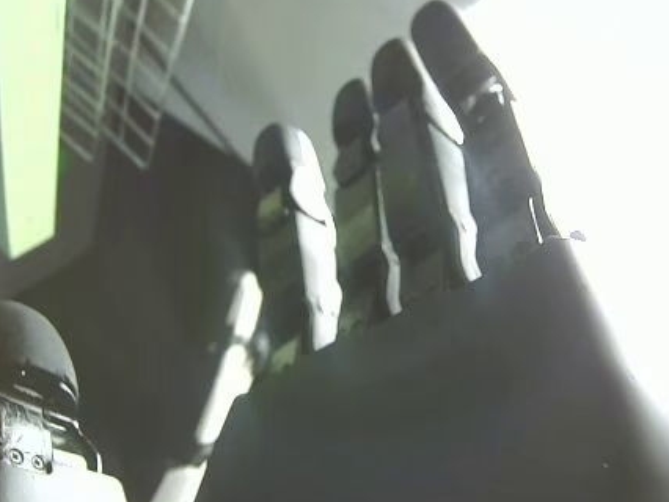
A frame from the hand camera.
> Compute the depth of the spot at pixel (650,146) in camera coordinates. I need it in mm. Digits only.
403
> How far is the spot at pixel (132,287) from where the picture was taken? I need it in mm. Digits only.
730
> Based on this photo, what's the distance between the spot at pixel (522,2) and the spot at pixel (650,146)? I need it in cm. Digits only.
16.0
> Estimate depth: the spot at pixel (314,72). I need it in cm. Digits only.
45.9
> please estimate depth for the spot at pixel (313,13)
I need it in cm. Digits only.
42.5
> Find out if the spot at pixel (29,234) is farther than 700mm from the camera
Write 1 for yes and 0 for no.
0
